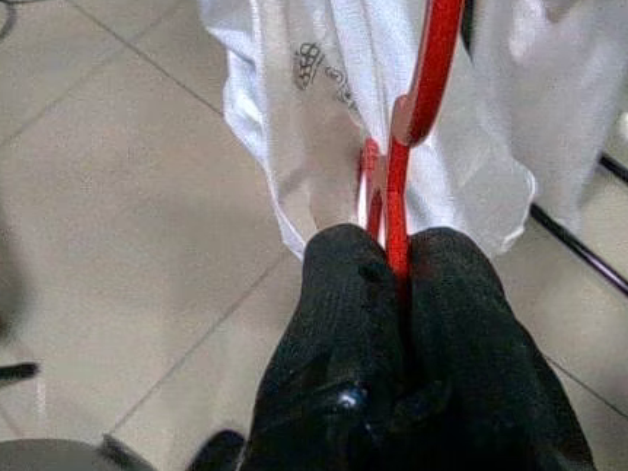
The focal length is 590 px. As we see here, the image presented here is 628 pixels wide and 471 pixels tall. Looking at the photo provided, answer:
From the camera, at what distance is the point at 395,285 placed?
77 mm

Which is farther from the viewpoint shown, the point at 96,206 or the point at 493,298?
the point at 96,206

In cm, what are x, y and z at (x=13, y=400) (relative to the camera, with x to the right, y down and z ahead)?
(-42.0, 23.0, 85.7)

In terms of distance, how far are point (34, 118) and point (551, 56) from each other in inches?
34.43

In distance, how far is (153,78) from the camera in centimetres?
104.2

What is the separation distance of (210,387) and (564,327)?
474 millimetres

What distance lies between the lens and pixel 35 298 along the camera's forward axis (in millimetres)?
912

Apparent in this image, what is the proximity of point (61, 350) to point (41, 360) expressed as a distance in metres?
0.034

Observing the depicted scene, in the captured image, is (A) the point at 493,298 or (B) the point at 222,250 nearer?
(A) the point at 493,298

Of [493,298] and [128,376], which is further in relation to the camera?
[128,376]

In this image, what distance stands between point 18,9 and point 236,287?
79.5cm

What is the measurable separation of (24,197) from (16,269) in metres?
0.125

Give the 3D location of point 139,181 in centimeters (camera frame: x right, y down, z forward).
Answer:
(-27.9, -8.7, 95.7)

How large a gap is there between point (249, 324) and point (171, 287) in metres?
0.134

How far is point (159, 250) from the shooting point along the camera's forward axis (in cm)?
90.2

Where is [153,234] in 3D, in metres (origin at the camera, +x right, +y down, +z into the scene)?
(-0.244, -0.002, 0.914)

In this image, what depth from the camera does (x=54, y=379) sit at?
0.858 meters

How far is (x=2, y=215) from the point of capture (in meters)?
0.982

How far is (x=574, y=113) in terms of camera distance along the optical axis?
0.589 metres

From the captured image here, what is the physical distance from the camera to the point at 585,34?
1.668ft

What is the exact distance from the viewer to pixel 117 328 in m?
0.866
